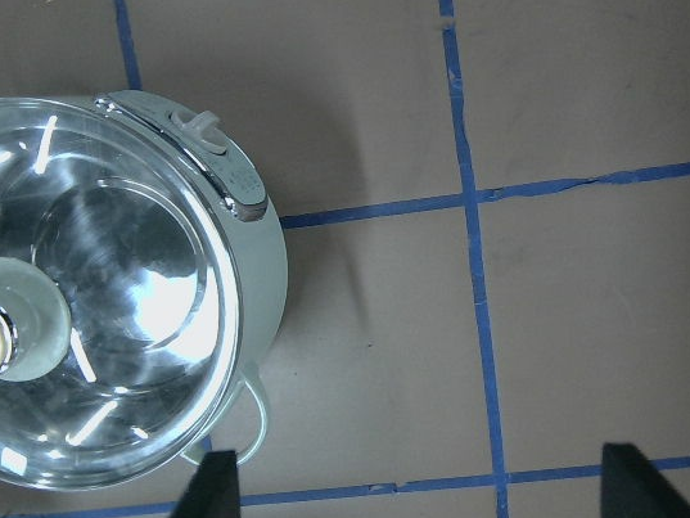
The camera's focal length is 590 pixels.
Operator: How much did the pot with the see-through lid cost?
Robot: Can't tell from the photo.
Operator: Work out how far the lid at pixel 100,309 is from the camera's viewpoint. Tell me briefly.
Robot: Roughly 46.0 cm from the viewpoint.
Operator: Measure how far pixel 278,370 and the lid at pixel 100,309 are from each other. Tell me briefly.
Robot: It comes to 14.5 cm.
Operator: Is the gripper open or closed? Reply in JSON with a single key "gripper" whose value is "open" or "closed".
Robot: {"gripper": "open"}
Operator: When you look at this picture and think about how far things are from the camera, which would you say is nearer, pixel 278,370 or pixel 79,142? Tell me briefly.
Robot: The closer one is pixel 79,142.
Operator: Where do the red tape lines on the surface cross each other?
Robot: The tape lines are blue, not red; they cross right of the pot.
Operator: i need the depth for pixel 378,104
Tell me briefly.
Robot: Close to 44.0 cm.
